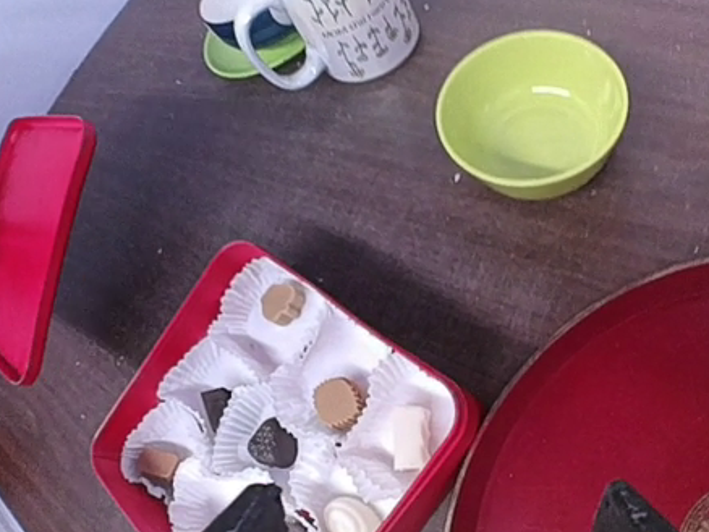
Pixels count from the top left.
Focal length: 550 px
[request] To get the round red tray near <622, 400> out of the picture by the shortest sideways route, do I slide it left or right?
[reply] right
[request] If someone said the camera shows the lid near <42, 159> on the gripper's right, would you disagree or agree?
[reply] disagree
[request] If the gripper moved right, as seen from its wrist camera, would that carry it toward the lid?
[reply] no
